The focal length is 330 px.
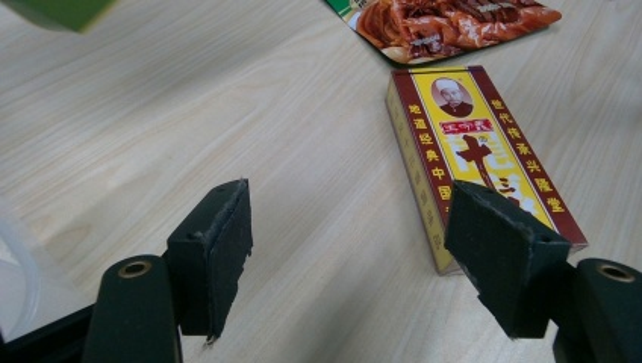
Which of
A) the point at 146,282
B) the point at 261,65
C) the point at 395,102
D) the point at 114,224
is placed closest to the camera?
the point at 146,282

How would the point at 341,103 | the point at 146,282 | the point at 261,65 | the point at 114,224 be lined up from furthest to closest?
the point at 261,65
the point at 341,103
the point at 114,224
the point at 146,282

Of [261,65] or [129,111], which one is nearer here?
[129,111]

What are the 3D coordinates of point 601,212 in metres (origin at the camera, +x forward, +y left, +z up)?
(0.172, -0.148, -0.016)

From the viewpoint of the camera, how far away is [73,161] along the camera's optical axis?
0.607 feet

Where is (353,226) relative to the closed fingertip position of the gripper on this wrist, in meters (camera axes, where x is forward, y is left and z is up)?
(0.052, -0.007, -0.015)

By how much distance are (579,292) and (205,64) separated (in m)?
0.242

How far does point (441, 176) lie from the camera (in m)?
0.154

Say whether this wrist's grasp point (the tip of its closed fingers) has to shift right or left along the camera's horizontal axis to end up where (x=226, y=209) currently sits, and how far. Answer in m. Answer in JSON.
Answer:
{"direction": "left", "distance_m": 0.033}

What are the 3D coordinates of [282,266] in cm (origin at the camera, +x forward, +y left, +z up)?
(15.3, 1.8, -4.0)

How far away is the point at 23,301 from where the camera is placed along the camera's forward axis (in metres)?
0.142

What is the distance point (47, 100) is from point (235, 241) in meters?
0.213

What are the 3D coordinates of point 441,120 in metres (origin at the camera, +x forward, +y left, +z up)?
(0.175, -0.064, 0.033)

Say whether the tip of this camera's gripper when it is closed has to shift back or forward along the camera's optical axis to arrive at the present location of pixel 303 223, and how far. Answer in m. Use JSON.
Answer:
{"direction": "forward", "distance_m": 0.052}

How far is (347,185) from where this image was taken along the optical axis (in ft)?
0.587

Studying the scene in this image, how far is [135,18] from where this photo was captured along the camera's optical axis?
0.266m

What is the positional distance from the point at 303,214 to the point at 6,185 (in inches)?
6.31

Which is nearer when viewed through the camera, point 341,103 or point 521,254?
point 521,254

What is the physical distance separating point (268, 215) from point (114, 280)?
0.346 ft

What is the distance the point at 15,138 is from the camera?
0.636 feet

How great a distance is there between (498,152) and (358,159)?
72 mm

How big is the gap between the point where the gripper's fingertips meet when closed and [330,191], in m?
0.063

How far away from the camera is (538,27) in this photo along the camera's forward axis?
261 mm

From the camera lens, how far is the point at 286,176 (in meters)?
0.181

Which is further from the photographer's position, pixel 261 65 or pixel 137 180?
pixel 261 65

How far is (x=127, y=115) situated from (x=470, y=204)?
20.5 centimetres

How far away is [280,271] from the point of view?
0.498ft
